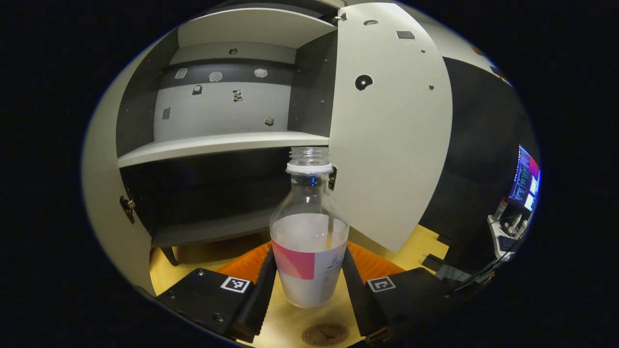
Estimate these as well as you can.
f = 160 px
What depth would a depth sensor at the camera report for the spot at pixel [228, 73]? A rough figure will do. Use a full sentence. The estimated depth of the spot at pixel [228, 73] from the camera is 34 cm.
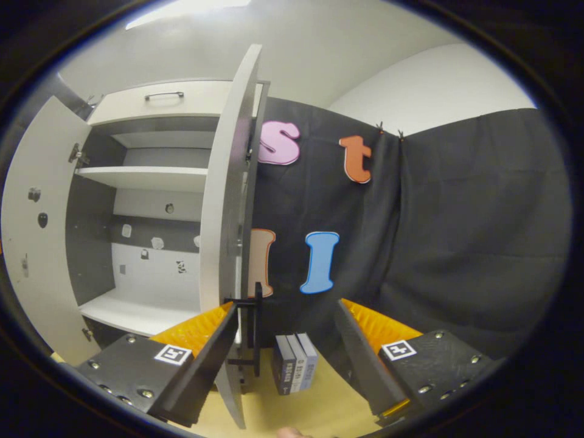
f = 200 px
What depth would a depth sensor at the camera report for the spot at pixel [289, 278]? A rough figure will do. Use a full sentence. The estimated depth of the spot at pixel [289, 278] from the camera is 79 cm.
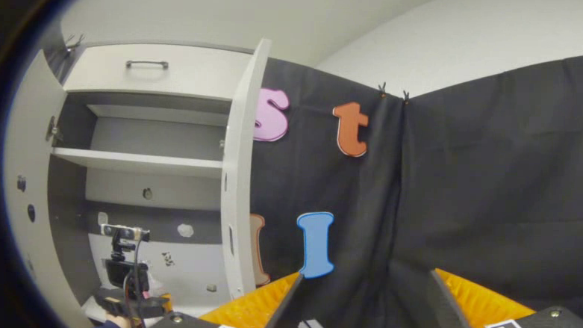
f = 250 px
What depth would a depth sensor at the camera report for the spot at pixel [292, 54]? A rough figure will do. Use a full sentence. The estimated depth of the spot at pixel [292, 54] from the camera is 238 cm.
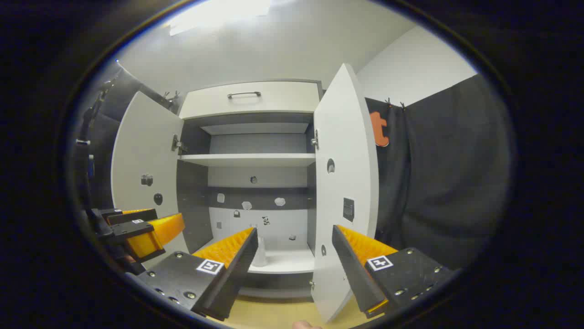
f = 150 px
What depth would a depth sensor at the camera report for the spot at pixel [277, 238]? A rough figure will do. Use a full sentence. The estimated depth of the spot at pixel [277, 238] from the camera is 69 cm.
